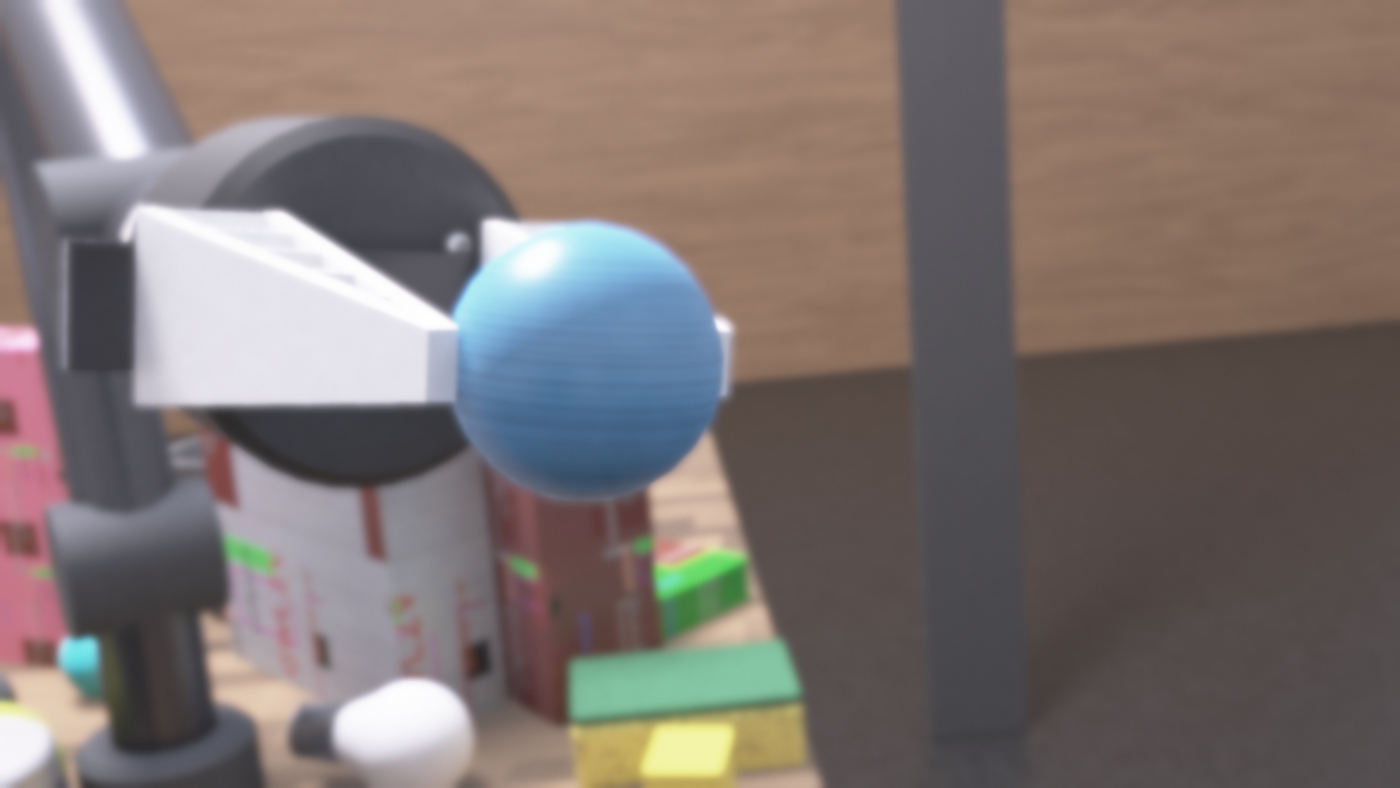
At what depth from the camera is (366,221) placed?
12.39 inches

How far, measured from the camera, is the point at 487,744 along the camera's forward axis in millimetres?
747

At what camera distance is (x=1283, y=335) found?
4.384 metres

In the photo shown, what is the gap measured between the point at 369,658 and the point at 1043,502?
2517mm

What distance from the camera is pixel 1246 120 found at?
4311 mm

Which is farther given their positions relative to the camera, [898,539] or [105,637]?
[898,539]

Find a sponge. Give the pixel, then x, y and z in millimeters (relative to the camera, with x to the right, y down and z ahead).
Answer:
[684, 699], at (-7, 130, 696)

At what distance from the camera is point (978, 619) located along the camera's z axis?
2150 mm

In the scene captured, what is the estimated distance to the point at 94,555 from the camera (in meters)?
0.649

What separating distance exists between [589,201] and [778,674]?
355.7 centimetres

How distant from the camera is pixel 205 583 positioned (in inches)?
26.41

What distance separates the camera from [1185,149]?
4314mm

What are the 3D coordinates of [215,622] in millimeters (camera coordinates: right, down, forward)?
(-275, 130, 931)

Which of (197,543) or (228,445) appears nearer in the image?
(197,543)

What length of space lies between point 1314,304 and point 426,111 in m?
2.418

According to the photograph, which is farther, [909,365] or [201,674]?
[909,365]

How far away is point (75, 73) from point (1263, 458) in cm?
311.1

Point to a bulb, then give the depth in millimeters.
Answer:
(388, 737), 673 millimeters

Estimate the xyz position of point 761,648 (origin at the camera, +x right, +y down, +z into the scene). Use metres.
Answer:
(0.028, 0.116, 0.745)
